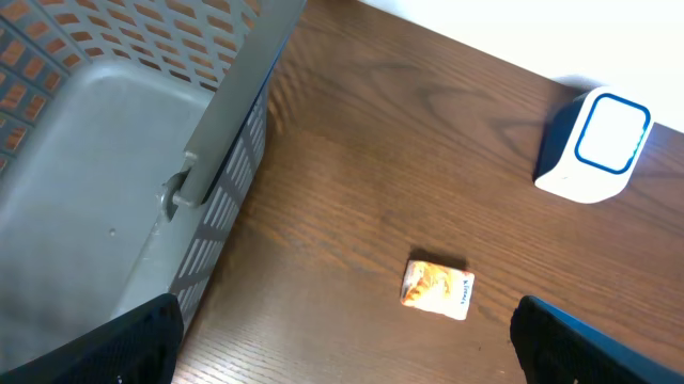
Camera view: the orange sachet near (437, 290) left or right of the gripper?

right

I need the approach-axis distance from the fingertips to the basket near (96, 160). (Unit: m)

approx. 0.292 meters

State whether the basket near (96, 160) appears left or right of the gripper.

left

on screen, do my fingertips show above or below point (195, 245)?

below

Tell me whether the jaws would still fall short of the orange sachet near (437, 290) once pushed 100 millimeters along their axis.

yes

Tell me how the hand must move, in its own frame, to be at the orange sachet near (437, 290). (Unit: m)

0.104 meters to the right / 0.197 meters down / 0.230 meters forward

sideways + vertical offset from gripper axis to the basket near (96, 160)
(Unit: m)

0.280 meters to the left / 0.066 meters down

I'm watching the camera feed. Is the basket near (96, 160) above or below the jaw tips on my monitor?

above

